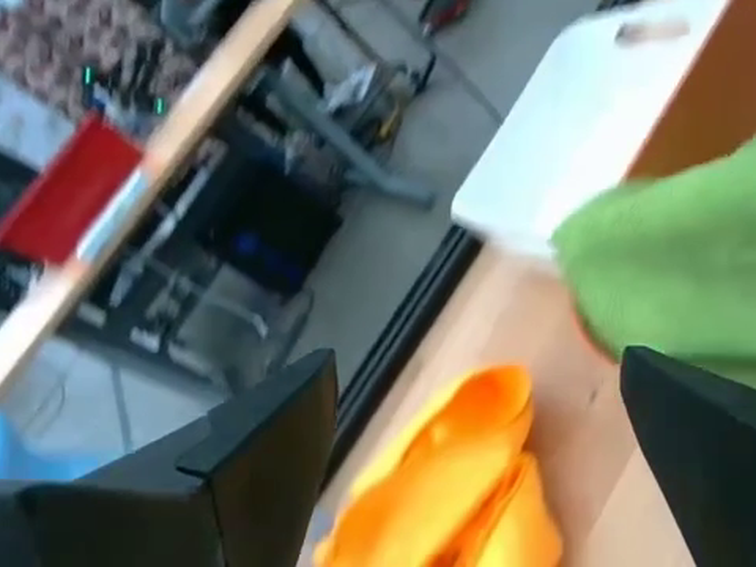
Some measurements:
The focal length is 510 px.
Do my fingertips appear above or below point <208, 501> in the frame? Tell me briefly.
In the frame, the fingertips are above point <208, 501>.
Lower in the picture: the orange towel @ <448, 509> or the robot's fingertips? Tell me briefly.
In the picture, the orange towel @ <448, 509> appears lower than the robot's fingertips.
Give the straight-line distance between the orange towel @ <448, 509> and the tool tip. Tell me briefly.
22.6 centimetres from the fingertips.
